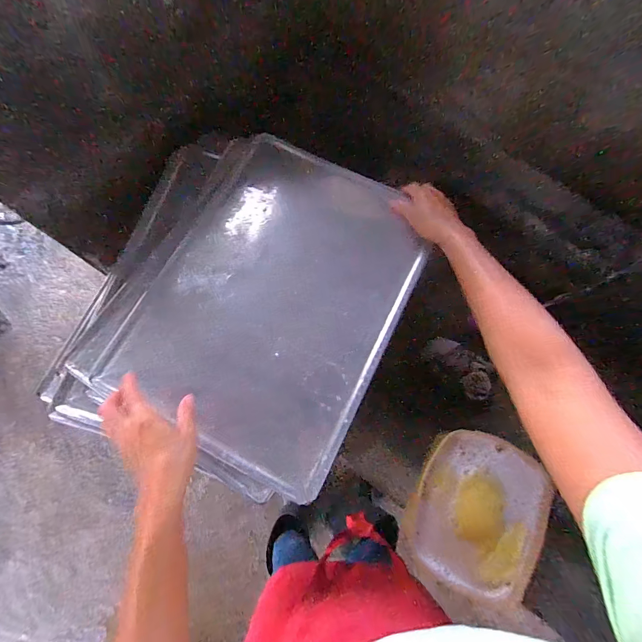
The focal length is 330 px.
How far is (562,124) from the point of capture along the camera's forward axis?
568mm

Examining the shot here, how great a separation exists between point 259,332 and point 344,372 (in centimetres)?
12.9

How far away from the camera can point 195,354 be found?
0.44 m

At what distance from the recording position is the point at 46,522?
3.471 ft

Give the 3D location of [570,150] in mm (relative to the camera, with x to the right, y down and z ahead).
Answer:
(434, -296, 572)

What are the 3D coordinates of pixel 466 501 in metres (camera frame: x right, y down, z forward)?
(0.209, 0.259, 0.471)

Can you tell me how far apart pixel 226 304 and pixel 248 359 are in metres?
0.09

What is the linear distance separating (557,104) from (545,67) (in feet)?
0.21

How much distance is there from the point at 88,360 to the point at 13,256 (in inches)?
52.94

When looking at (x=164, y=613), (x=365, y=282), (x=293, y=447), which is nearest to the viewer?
(x=164, y=613)

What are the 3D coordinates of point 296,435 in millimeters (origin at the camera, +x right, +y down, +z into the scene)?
(-31, 147, 421)

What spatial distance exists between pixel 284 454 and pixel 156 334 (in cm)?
23.4

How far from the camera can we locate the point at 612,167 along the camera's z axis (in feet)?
1.72

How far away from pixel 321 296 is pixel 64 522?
123.7 centimetres

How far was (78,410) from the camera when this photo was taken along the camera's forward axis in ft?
1.44

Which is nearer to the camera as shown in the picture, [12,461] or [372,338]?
[372,338]

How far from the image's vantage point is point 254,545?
1.12 m

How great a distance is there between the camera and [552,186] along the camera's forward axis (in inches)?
24.16

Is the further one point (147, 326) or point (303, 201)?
point (303, 201)

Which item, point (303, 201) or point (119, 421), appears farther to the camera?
point (303, 201)

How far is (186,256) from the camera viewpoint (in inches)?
18.97

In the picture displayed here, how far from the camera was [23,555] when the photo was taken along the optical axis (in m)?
1.02

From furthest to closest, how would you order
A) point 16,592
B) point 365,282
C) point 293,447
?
1. point 16,592
2. point 365,282
3. point 293,447
